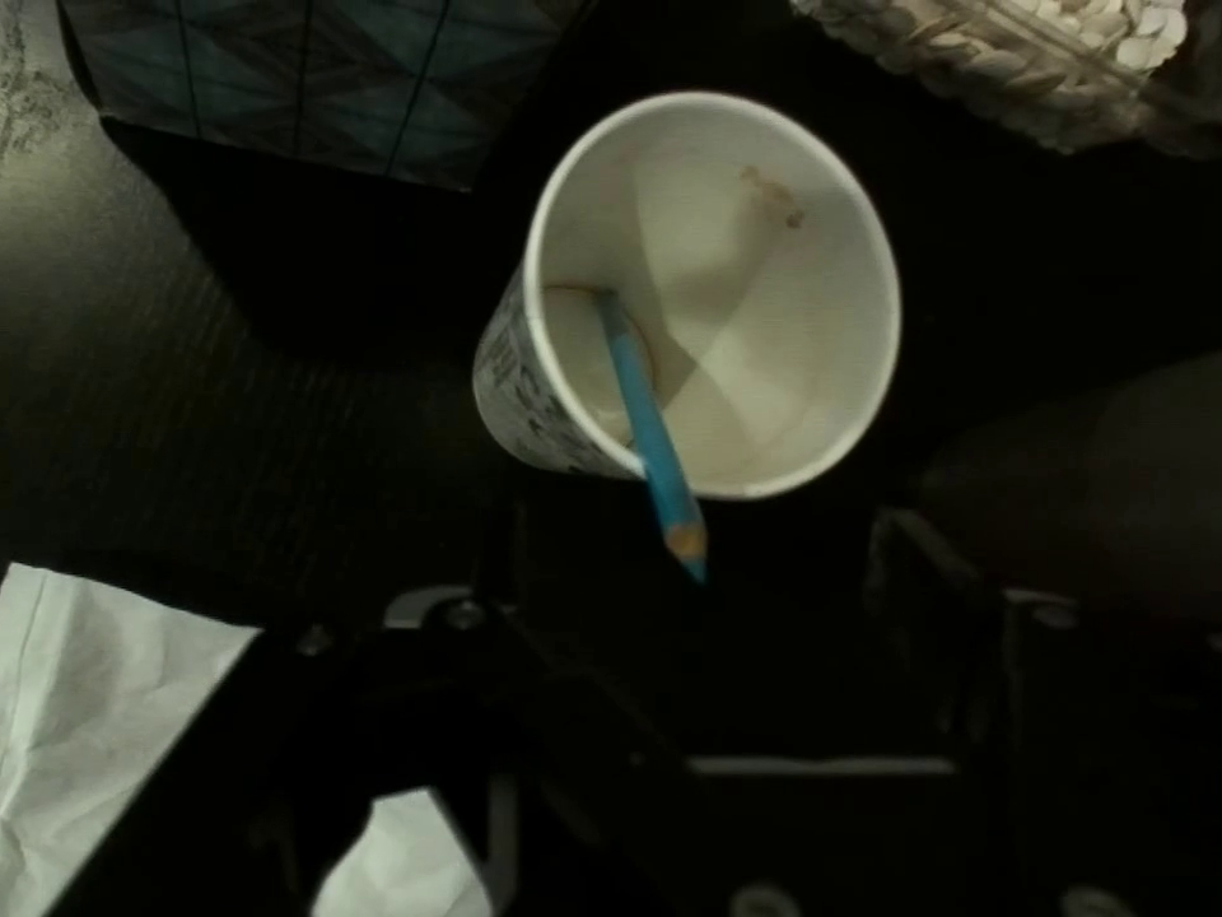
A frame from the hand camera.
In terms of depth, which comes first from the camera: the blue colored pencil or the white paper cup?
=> the blue colored pencil
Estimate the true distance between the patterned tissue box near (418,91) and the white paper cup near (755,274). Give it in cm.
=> 9.9cm
